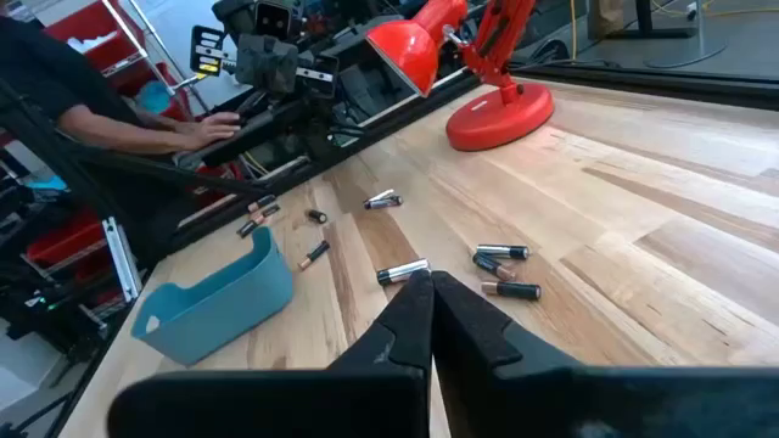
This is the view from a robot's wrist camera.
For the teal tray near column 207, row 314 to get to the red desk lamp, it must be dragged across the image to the right.
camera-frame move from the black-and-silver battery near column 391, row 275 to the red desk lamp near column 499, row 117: 13.7 centimetres right, 18.3 centimetres up and 14.2 centimetres forward
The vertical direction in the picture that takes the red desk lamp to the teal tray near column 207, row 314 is down.
